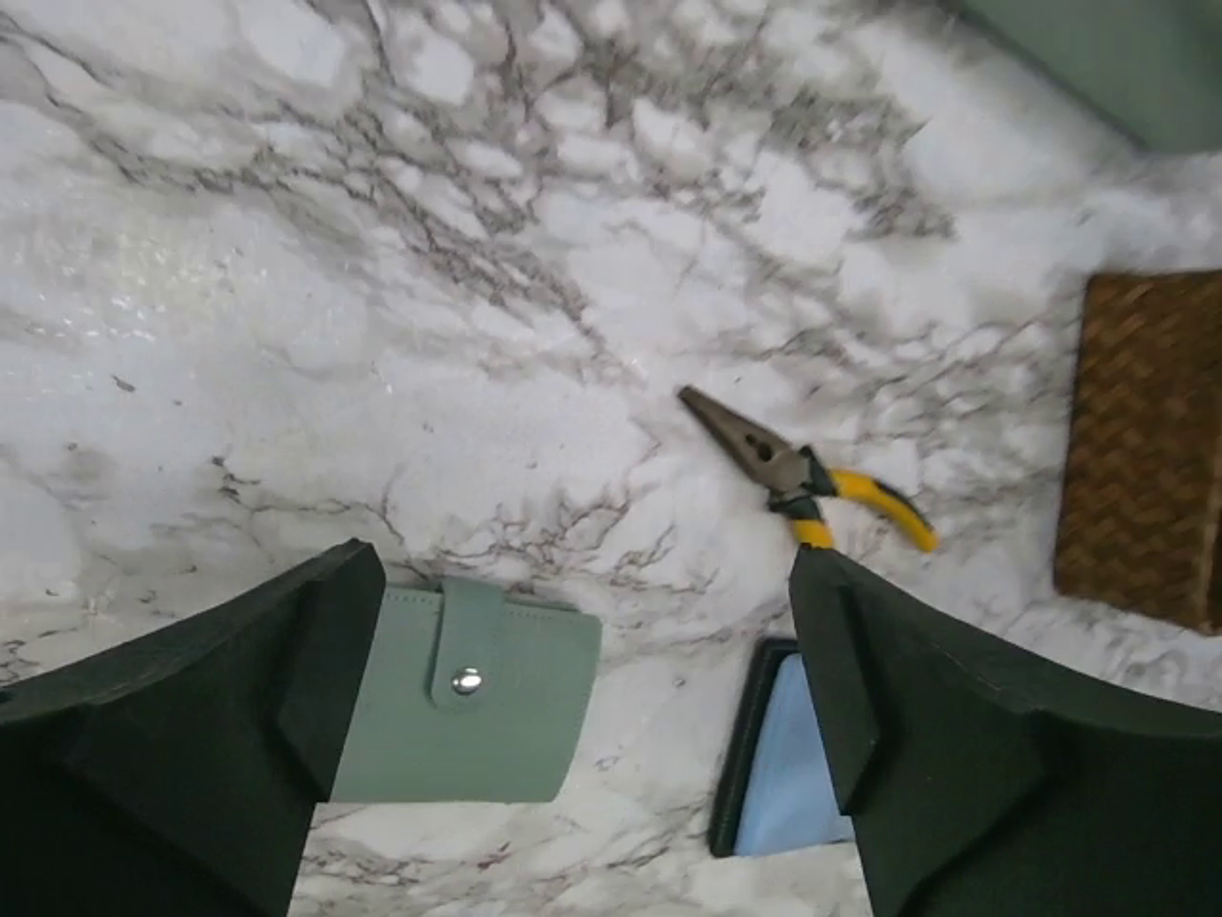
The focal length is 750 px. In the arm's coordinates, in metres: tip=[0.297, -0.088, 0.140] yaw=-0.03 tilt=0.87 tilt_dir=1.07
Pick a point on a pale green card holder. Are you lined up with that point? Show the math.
Pale green card holder: pixel (472, 698)
Spot straight below the gripper: (422, 481)
Error right in the picture: about 0.009 m
Error up in the picture: about -0.073 m
Picture right, in the arm's axes = (cos(yaw), sin(yaw)) = (cos(-0.03), sin(-0.03)) = (1.000, -0.030)
Picture up, in the arm's axes = (-sin(yaw), cos(yaw)) = (0.030, 1.000)
Move = error right * picture right + error up * picture up = 0.009 * (1.000, -0.030) + (-0.073) * (0.030, 1.000) = (0.007, -0.073) m
Target = tip + move = (0.297, -0.088) + (0.007, -0.073) = (0.304, -0.161) m
Length of the move = sqrt(0.007^2 + (-0.073)^2) = 0.073 m
Lined up (within 0.02 m)? 0.073 >= 0.02, so no
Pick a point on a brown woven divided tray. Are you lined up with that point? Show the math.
Brown woven divided tray: pixel (1138, 545)
Spot straight below the gripper: (422, 481)
Error right in the picture: about 0.367 m
Error up in the picture: about -0.054 m
Picture right, in the arm's axes = (cos(yaw), sin(yaw)) = (cos(-0.03), sin(-0.03)) = (1.000, -0.030)
Picture up, in the arm's axes = (-sin(yaw), cos(yaw)) = (0.030, 1.000)
Move = error right * picture right + error up * picture up = 0.367 * (1.000, -0.030) + (-0.054) * (0.030, 1.000) = (0.365, -0.065) m
Target = tip + move = (0.297, -0.088) + (0.365, -0.065) = (0.662, -0.153) m
Length of the move = sqrt(0.365^2 + (-0.065)^2) = 0.371 m
Lined up (within 0.02 m)? 0.371 >= 0.02, so no
